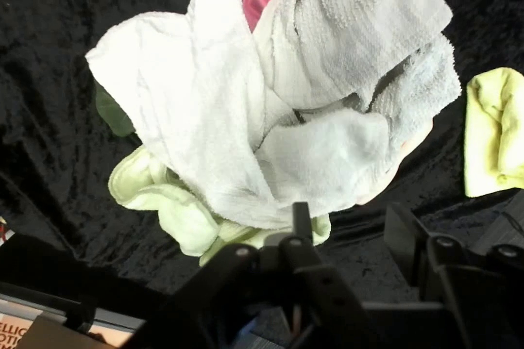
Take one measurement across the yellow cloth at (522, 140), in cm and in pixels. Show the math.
Real size ≈ 15.1 cm
Edges: (522, 74), (522, 188)
Size in the image = 188 - 74 = 114 px
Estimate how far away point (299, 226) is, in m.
0.142
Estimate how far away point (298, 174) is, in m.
0.310
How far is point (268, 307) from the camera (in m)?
0.120
